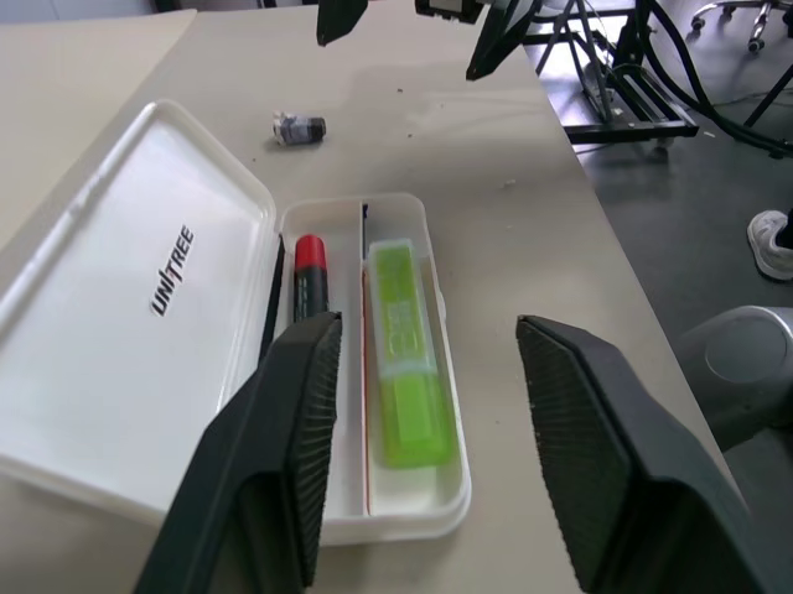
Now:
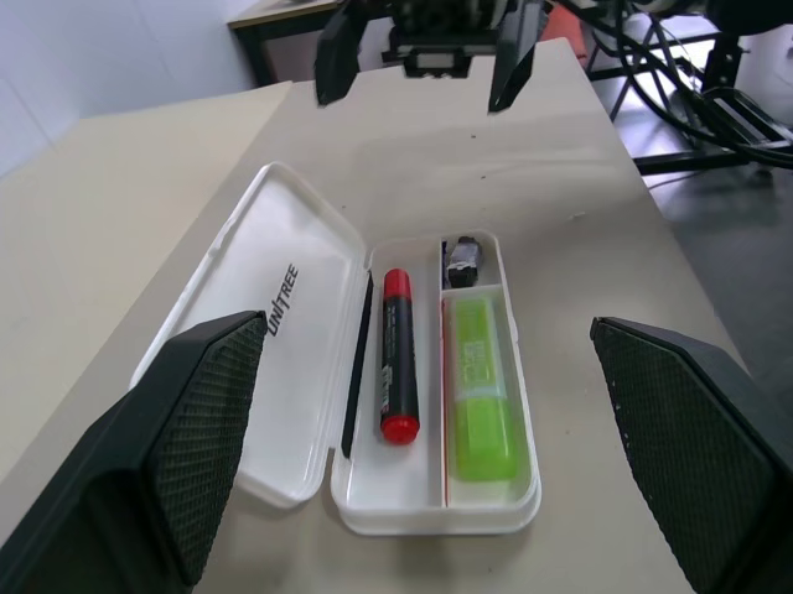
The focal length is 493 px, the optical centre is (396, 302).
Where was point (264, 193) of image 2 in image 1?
[150, 138]
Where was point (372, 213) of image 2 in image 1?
[285, 168]
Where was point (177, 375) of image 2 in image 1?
on the gripper
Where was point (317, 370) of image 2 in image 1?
[218, 353]
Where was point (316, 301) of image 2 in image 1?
[217, 270]
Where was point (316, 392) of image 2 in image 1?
[216, 379]
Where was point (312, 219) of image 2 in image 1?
[212, 172]
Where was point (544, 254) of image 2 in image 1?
[473, 223]
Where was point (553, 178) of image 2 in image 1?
[482, 141]
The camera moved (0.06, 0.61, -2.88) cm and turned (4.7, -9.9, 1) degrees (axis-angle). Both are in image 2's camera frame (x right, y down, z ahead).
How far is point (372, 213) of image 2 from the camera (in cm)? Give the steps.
Same point in image 1: (285, 168)
Lens distortion: small
With the camera's turn undone = (285, 168) rotated by (-4.7, 9.9, -1) degrees = (371, 214)
Disparity in x = 371 - 372 = -1 px, too small to triangulate
Depth ≈ 38.1 cm
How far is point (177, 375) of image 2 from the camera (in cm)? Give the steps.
Same point in image 1: it moves with the camera, so can't triangulate
Depth ≈ 6.9 cm
